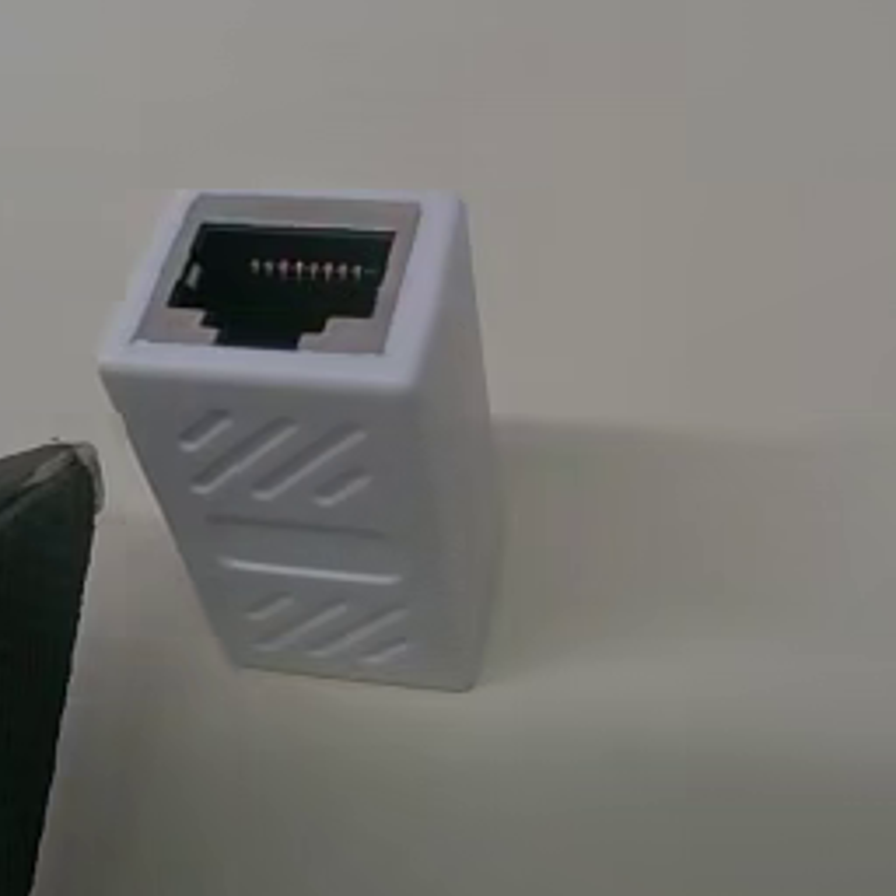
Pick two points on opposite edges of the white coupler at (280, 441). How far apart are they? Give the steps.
Actual span ≈ 2.7 cm
Opposite edges: (131, 441), (491, 441)
Span in pixels = 491 - 131 = 360 px
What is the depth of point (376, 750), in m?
0.11
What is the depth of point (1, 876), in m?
0.08
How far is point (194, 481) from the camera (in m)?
0.10
